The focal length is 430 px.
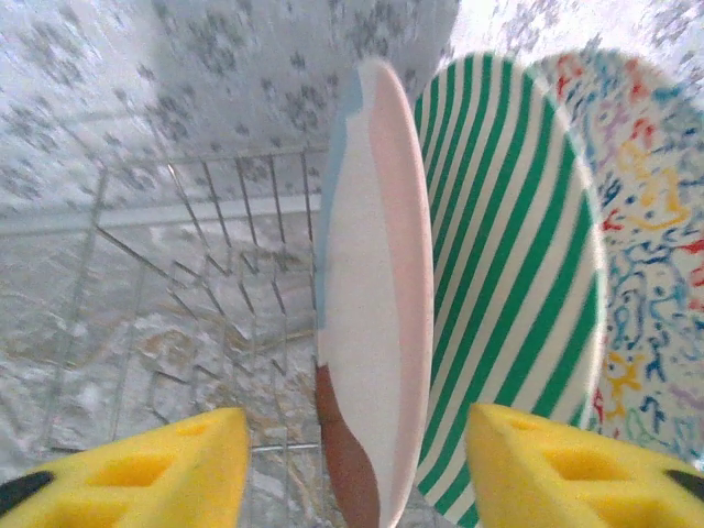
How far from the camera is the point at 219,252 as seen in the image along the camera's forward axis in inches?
16.45

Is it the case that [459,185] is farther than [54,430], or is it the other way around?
[54,430]

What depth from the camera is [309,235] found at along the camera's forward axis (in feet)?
1.38

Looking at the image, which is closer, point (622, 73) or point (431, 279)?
point (431, 279)

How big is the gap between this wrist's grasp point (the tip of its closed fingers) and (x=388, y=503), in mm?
92

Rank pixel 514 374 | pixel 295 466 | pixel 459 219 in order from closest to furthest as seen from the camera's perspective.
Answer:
pixel 514 374 → pixel 459 219 → pixel 295 466

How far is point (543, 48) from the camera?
33.5 cm

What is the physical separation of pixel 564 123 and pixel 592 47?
0.823 ft

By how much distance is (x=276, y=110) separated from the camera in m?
0.37

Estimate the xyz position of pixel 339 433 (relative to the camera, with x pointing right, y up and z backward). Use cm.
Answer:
(-0.9, -10.3, -26.0)

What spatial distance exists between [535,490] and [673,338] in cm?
15.0

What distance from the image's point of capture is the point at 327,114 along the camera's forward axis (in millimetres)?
376

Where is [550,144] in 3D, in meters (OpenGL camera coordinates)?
(0.073, 0.045, -0.159)

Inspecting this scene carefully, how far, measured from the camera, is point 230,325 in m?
0.38

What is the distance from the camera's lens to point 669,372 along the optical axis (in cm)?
17.4

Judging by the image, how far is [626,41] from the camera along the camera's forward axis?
334mm

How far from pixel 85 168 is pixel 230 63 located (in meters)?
0.19

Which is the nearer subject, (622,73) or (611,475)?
(611,475)

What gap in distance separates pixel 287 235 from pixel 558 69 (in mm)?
273

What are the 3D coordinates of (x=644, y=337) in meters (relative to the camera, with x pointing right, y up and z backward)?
(0.127, -0.032, -0.186)

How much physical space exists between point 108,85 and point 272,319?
9.00 inches

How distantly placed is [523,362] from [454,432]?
7.3 centimetres

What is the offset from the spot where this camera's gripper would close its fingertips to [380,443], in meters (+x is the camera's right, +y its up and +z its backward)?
(0.010, -0.040, -0.086)

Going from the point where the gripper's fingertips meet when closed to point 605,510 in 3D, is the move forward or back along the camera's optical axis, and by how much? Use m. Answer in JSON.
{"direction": "back", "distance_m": 0.035}

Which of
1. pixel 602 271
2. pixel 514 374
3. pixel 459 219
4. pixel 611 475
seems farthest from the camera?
pixel 459 219

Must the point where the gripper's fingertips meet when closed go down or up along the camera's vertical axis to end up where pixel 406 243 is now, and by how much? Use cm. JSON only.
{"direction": "up", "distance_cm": 4.3}

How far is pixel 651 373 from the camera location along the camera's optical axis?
0.598ft
